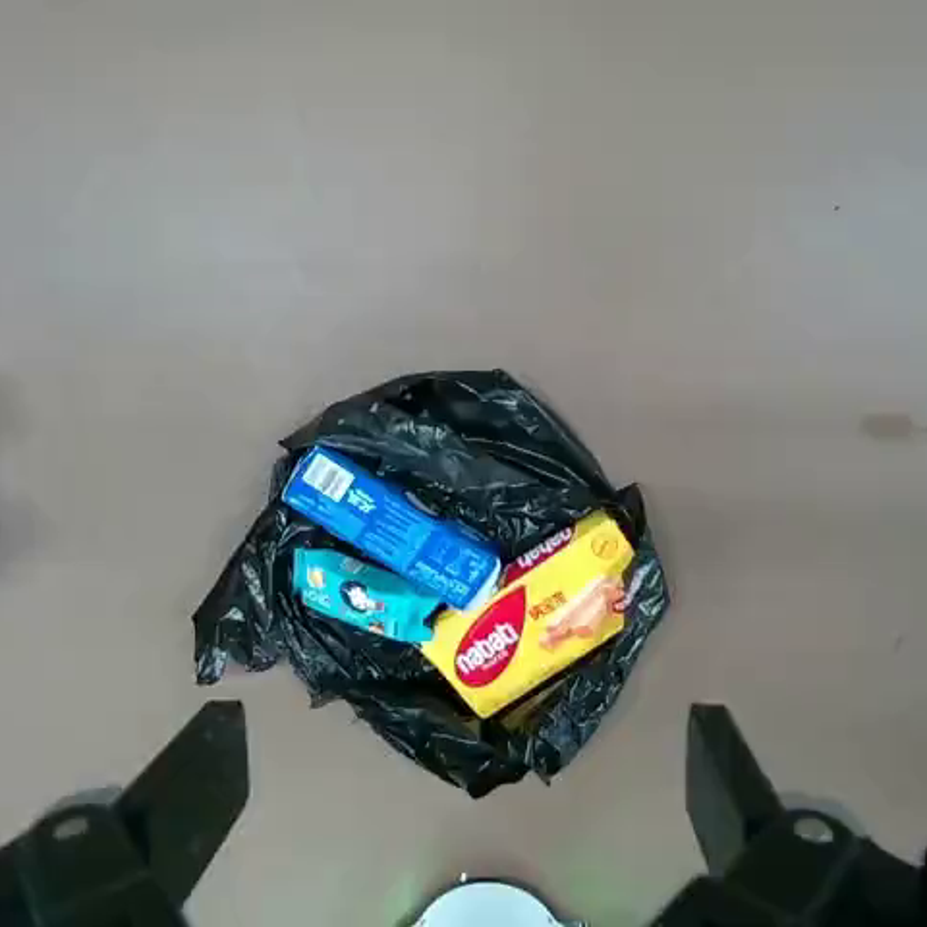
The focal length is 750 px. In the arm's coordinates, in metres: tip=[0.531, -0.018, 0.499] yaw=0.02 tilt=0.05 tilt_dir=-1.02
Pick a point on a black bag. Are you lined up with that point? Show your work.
Black bag: pixel (483, 454)
Where the gripper would land: (494, 436)
Gap right in the picture ≈ -0.008 m
Gap up in the picture ≈ -0.009 m
Picture right, in the arm's axes = (cos(yaw), sin(yaw)) = (cos(0.02), sin(0.02)) = (1.000, 0.020)
Picture up, in the arm's axes = (-sin(yaw), cos(yaw)) = (-0.020, 1.000)
Move = gap right · picture right + gap up · picture up = -0.008 · (1.000, 0.020) + (-0.009) · (-0.020, 1.000) = (-0.008, -0.009) m
New position = tip + move = (0.531, -0.018) + (-0.008, -0.009) = (0.523, -0.027) m
Length of the move = √((-0.008)² + (-0.009)²) = 0.012 m
Lined up (within 0.02 m)? 0.012 < 0.02, so yes
